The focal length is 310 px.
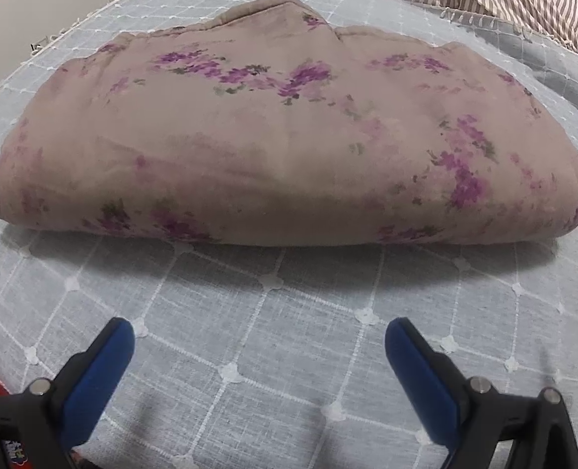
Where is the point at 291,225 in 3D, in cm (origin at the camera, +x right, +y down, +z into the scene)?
(0.1, -0.5, 16.9)

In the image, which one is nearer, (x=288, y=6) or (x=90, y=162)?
(x=90, y=162)

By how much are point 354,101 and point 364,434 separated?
210mm

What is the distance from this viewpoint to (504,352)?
196 millimetres

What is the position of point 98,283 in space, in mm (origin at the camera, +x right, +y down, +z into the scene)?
(-145, 38, 200)

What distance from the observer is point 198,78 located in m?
0.198

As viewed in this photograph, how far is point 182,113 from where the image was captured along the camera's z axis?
168 mm

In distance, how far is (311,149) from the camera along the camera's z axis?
6.18 inches

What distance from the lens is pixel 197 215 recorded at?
0.163 m

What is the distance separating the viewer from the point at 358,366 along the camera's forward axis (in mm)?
189

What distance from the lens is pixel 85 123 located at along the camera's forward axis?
0.550 feet

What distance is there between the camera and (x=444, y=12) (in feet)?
1.971

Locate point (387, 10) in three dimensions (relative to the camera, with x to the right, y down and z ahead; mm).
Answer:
(253, -539, 567)

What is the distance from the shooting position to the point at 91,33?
42.9 centimetres

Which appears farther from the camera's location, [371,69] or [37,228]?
[371,69]

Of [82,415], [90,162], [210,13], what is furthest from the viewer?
[210,13]

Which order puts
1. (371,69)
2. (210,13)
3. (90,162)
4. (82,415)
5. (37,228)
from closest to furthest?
(82,415) < (90,162) < (37,228) < (371,69) < (210,13)

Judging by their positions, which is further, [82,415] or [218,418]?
[218,418]

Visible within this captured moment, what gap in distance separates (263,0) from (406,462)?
44.5 centimetres

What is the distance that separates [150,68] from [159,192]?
13.4cm

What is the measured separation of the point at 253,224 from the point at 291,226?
21 millimetres

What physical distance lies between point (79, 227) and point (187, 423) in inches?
5.97

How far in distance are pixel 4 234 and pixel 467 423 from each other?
36.5 cm
